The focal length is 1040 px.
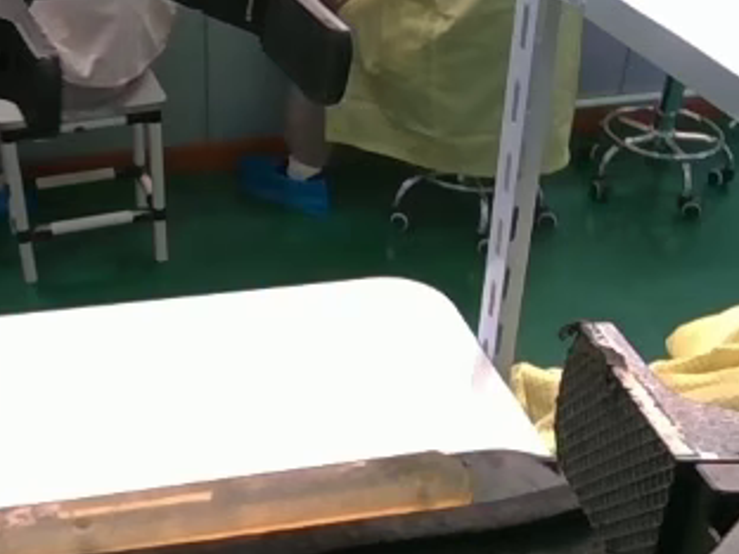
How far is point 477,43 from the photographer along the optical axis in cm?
224.6

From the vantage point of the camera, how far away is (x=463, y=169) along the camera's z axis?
94.57 inches

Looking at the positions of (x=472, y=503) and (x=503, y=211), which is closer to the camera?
(x=472, y=503)

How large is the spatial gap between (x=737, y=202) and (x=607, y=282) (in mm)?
575

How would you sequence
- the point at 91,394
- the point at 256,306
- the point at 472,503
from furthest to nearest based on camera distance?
1. the point at 256,306
2. the point at 91,394
3. the point at 472,503

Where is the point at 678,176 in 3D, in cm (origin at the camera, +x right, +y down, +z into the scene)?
(75.5, -25.2, 277.6)

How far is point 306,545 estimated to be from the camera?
21.63 inches

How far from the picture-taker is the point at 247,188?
272.2cm

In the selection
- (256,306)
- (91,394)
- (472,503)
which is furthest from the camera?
(256,306)

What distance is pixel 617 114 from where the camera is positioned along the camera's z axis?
2.893m

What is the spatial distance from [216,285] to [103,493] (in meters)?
1.750

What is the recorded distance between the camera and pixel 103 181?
8.021 ft

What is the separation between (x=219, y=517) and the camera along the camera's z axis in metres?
0.562

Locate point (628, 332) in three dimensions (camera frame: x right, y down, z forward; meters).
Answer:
(0.514, 0.115, 2.239)

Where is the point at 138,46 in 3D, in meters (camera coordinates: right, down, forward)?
(-0.485, -0.485, 2.125)

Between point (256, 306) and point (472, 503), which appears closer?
point (472, 503)

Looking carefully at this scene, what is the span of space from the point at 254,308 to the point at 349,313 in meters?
0.073

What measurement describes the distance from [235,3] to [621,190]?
2.536 meters

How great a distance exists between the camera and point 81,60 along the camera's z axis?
2.081 meters

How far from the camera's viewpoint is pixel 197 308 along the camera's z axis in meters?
0.792

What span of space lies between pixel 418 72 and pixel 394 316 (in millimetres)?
1538

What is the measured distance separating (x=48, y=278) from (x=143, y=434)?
1753 millimetres
